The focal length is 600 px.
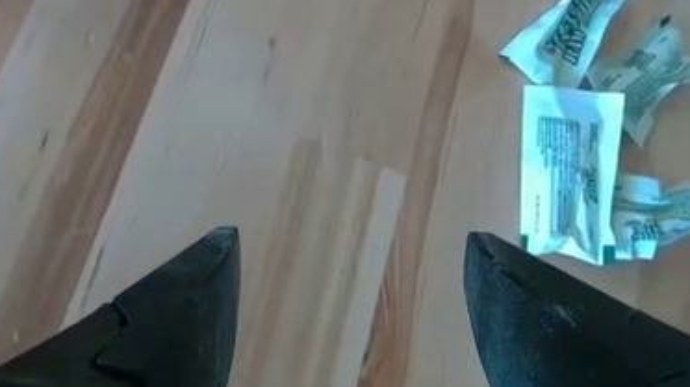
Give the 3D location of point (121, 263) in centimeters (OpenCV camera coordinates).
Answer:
(-6.5, 2.0, 17.2)

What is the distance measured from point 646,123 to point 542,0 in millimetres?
62

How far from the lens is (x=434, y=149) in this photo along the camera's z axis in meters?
0.210

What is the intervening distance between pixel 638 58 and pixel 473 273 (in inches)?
6.88

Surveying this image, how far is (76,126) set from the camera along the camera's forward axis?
0.574 feet

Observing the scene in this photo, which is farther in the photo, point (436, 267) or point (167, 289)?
point (436, 267)

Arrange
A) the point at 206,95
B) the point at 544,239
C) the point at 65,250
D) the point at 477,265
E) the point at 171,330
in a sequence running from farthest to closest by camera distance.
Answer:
the point at 544,239, the point at 206,95, the point at 65,250, the point at 477,265, the point at 171,330

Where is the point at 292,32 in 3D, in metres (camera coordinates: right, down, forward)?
(-0.018, -0.055, 0.202)

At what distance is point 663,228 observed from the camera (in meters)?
0.217

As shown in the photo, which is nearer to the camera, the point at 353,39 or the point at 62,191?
the point at 62,191

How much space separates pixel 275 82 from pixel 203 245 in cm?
10.9

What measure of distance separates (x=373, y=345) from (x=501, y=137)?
87mm

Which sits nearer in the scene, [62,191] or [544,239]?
[62,191]

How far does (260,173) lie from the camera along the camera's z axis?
190 mm

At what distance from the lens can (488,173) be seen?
8.44 inches

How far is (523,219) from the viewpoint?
0.702 feet

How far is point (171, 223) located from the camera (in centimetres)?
17.8

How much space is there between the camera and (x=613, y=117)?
221 mm

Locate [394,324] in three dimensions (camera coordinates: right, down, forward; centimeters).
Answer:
(1.5, 4.1, 19.3)

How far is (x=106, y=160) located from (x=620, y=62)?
0.640ft

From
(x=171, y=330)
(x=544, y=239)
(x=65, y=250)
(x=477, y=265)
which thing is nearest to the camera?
(x=171, y=330)

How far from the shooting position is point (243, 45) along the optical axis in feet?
0.643

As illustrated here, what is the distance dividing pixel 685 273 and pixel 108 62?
217 mm
